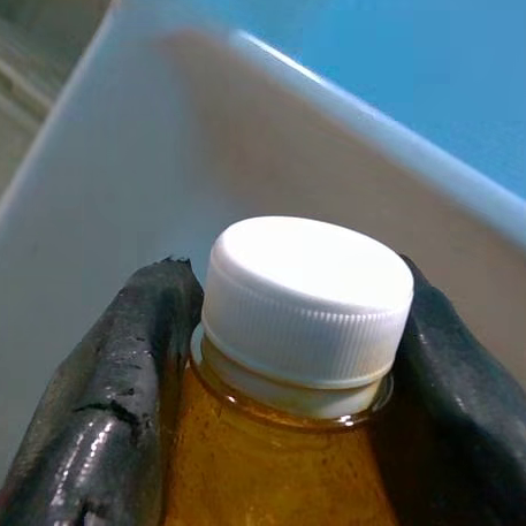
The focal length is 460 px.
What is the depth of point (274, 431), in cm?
6.4
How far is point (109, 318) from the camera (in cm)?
7.1
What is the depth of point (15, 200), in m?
0.18
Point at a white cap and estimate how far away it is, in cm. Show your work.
Pixel: (307, 282)
Edge pixels: (208, 275), (402, 328)
Apparent size = √((402 - 208)² + (328 - 275)²) = 201 px
Actual size ≈ 2.8 cm
Distance from the camera = focal length × actual size / apparent size = 460 × 2.8 / 201 = 6.4 cm
